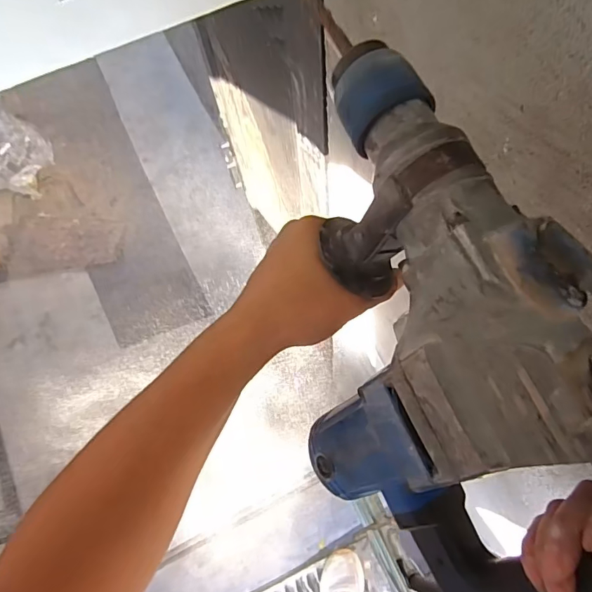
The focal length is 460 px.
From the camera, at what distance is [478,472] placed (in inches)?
9.10

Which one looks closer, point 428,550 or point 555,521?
point 555,521

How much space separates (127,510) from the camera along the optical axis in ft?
0.967

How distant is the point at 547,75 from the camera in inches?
12.55

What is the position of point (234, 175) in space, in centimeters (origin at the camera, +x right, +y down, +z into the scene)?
(-31.2, -65.7, 270.9)

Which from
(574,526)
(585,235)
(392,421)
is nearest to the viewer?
(574,526)

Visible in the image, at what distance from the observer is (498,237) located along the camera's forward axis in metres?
0.226

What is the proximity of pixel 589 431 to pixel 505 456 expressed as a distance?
0.153 feet

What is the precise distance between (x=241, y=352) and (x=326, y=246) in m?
0.091

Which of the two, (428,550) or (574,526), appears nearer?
(574,526)

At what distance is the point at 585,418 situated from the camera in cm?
19.8

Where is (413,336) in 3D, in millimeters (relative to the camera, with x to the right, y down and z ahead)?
(70, 24, 261)

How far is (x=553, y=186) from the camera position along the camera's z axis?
357 millimetres

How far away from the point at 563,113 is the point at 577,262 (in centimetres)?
15.9

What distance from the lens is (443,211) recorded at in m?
0.242

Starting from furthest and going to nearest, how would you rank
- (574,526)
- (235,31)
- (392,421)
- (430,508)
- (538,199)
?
1. (235,31)
2. (538,199)
3. (430,508)
4. (392,421)
5. (574,526)

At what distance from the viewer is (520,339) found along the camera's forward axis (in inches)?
8.56

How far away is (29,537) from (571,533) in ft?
1.006

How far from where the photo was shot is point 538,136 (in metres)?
0.351

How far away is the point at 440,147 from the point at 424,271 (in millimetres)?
67

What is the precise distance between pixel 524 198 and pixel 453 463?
0.259 m

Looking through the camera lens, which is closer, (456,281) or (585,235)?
(456,281)

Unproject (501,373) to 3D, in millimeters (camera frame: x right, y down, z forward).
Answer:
(106, 40, 224)
